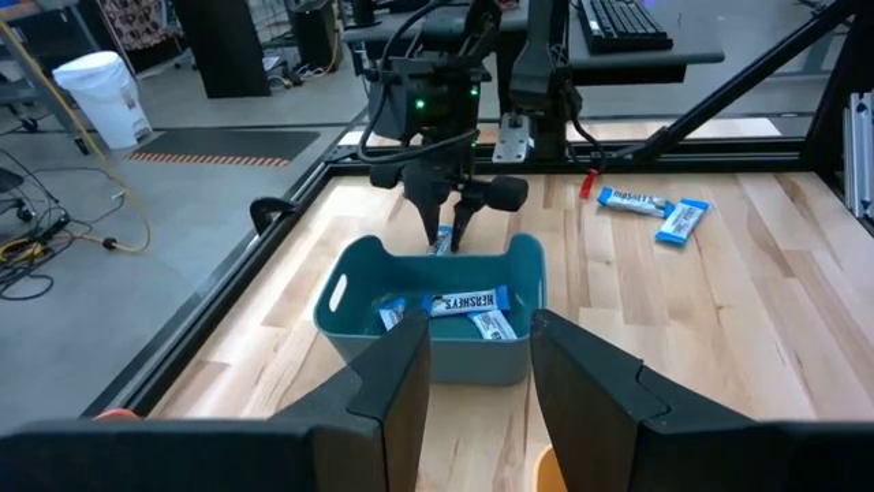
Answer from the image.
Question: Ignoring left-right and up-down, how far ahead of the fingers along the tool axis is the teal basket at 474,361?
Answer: Something like 21.8 centimeters.

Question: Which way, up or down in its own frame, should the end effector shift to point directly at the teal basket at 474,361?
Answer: You'd move down.

